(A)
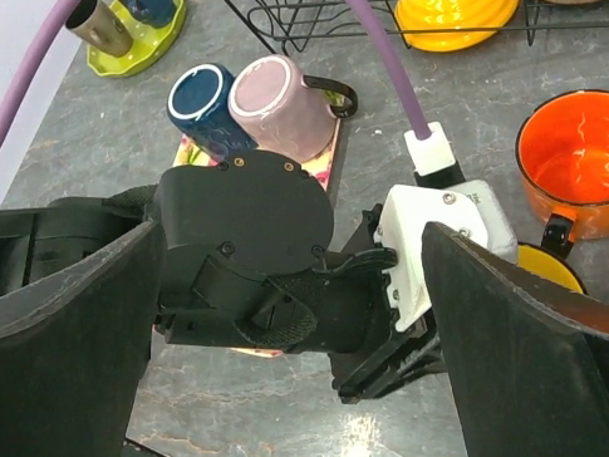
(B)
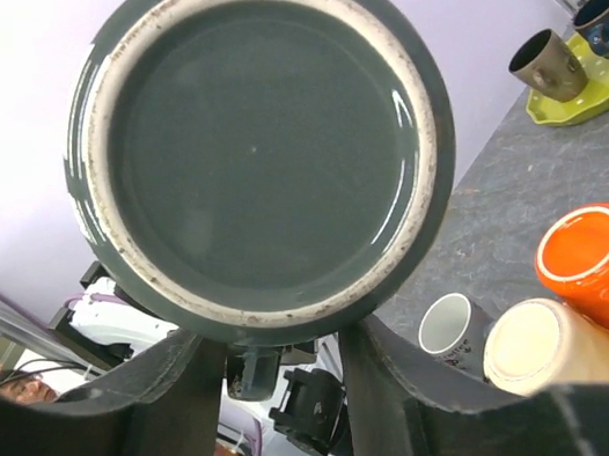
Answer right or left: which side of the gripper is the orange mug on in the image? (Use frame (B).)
Right.
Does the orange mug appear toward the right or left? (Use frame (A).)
Right.
